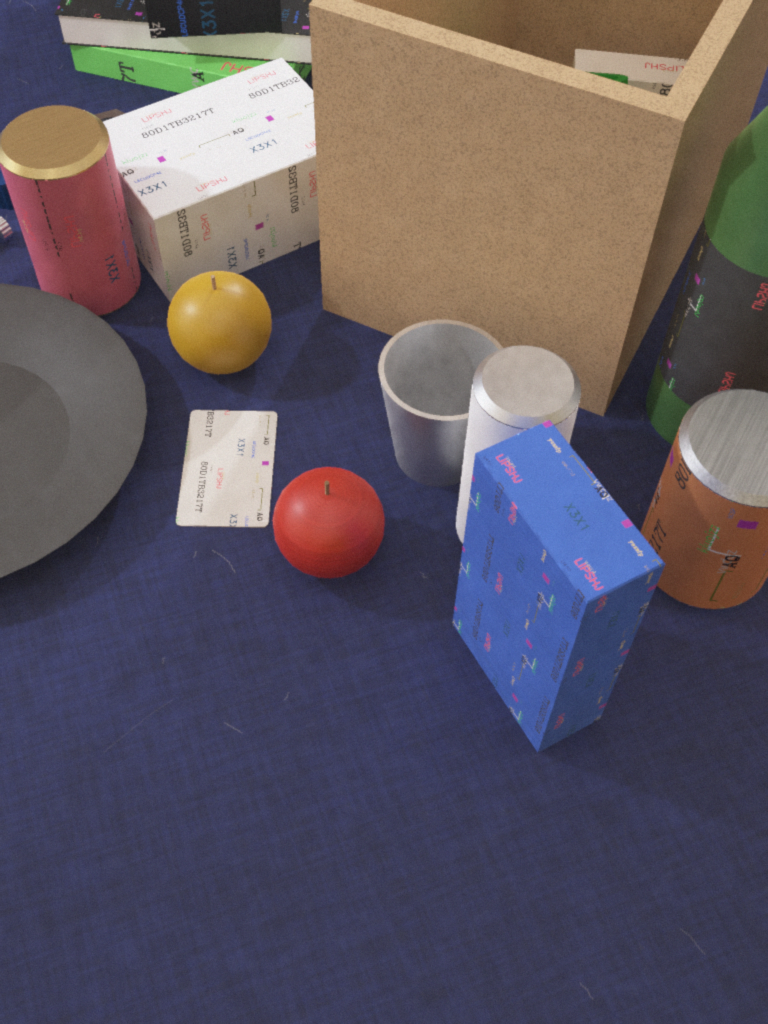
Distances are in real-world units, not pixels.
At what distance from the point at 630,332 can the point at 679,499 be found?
0.133 meters

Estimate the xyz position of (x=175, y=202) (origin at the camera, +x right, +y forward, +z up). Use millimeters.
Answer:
(-130, 708, 193)

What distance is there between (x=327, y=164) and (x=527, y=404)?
213mm

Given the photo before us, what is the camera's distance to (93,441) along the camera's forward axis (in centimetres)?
68.3

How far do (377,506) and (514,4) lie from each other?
0.442 metres

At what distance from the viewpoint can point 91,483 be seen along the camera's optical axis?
65.9 cm

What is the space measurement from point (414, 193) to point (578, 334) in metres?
0.126

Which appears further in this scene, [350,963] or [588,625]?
[350,963]

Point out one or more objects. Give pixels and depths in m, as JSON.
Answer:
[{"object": "box", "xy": [549, 583], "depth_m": 0.481}]

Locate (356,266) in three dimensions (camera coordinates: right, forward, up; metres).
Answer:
(-0.017, 0.711, 0.154)

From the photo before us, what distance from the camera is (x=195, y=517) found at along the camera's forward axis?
26.14 inches

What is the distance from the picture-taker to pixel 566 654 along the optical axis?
49.6 centimetres

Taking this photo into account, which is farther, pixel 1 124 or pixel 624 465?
pixel 1 124

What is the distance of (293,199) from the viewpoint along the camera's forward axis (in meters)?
0.753

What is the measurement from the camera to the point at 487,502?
0.507m

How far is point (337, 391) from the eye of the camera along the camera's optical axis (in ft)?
2.361

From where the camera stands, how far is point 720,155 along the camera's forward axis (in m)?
0.747

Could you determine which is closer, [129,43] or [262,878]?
[262,878]
